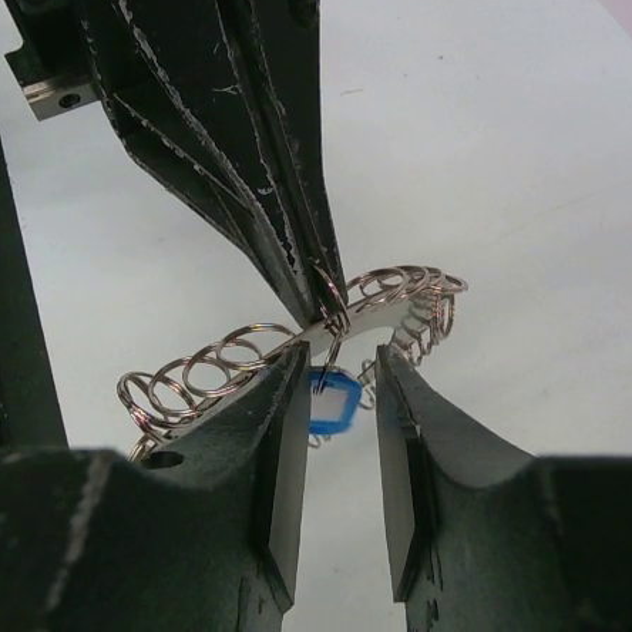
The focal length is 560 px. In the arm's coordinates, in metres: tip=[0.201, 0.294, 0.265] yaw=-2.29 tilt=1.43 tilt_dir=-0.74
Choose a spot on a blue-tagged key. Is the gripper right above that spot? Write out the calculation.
Blue-tagged key: pixel (335, 404)
Going straight down, the gripper lands at: (337, 370)
Offset right in the picture ≈ 0.001 m
Offset up in the picture ≈ -0.007 m
Picture right, in the arm's axes = (cos(yaw), sin(yaw)) = (cos(-2.29), sin(-2.29)) = (-0.659, -0.752)
Picture up, in the arm's axes = (-sin(yaw), cos(yaw)) = (0.752, -0.659)
Move = offset right × picture right + offset up × picture up = 0.001 × (-0.659, -0.752) + (-0.007) × (0.752, -0.659) = (-0.006, 0.004) m
Target = tip + move = (0.201, 0.294) + (-0.006, 0.004) = (0.195, 0.298) m
Length of the move = √((-0.006)² + 0.004²) = 0.007 m
Lined up (within 0.02 m)? 0.007 < 0.02, so yes
